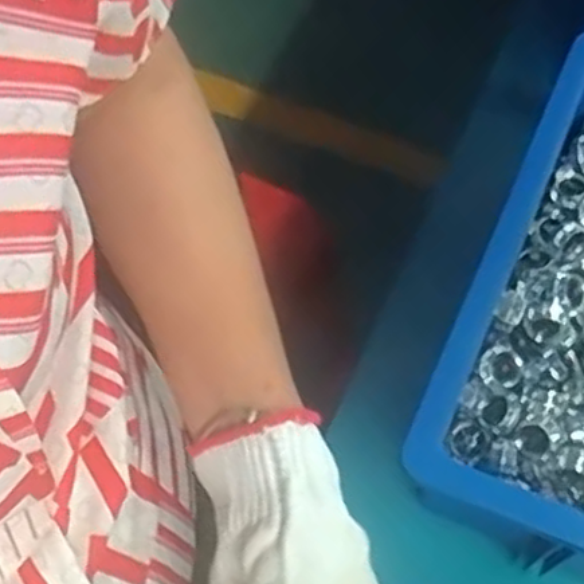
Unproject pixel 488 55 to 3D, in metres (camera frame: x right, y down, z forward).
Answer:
(0.419, -0.491, 1.957)

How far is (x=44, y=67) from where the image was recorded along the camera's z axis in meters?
0.26

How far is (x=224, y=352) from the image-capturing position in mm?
380

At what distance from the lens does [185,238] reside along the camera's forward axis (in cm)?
38.8

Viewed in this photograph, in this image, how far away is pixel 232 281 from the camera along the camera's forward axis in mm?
392

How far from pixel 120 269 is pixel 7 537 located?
12.9 cm

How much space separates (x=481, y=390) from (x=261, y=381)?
0.17m

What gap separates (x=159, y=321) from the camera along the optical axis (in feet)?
1.29

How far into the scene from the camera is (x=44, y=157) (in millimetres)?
251

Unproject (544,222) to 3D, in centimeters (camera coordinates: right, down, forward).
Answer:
(16.6, -4.4, 58.5)

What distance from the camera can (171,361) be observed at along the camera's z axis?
0.39m

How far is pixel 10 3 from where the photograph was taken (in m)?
0.25

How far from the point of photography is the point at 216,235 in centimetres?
39.7

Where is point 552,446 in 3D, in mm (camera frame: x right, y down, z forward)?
(142, 84, 466)
